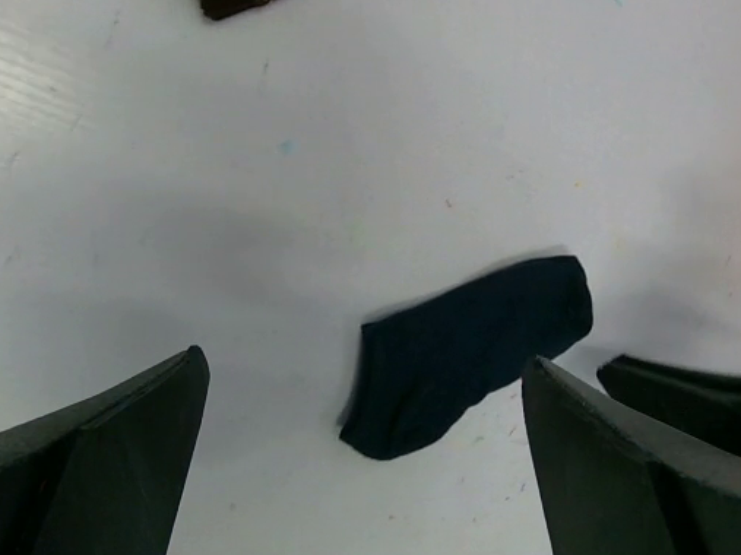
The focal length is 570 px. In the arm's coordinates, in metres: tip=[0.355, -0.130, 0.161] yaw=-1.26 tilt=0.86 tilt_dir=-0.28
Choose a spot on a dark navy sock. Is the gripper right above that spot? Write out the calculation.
Dark navy sock: at (436, 357)
Where the gripper would land: (207, 281)
Gap right in the image ≈ 0.127 m
Gap up in the image ≈ -0.053 m
Image right, in the arm's axes = (cos(yaw), sin(yaw)) = (cos(-1.26), sin(-1.26)) = (0.306, -0.952)
Image up, in the arm's axes = (-sin(yaw), cos(yaw)) = (0.952, 0.306)
Move = gap right · image right + gap up · image up = 0.127 · (0.306, -0.952) + (-0.053) · (0.952, 0.306) = (-0.012, -0.137) m
New position = tip + move = (0.355, -0.130) + (-0.012, -0.137) = (0.343, -0.267) m
Length of the move = √((-0.012)² + (-0.137)²) = 0.138 m
Lined up (within 0.02 m)? 0.138 ≥ 0.02, so no
